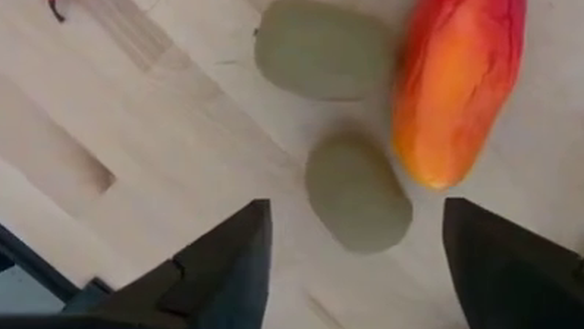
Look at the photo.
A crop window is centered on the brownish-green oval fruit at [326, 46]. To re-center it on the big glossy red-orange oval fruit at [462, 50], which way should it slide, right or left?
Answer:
right
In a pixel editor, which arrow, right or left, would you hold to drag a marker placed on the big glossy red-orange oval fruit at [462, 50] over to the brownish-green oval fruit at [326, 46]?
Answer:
left
